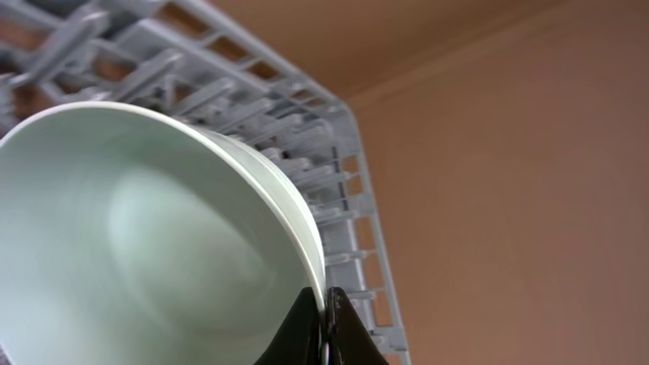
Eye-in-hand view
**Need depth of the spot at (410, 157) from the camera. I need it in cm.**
59.9 centimeters, roughly.

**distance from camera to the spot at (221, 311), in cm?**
Its depth is about 14.5 centimeters.

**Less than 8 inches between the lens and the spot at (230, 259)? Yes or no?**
yes

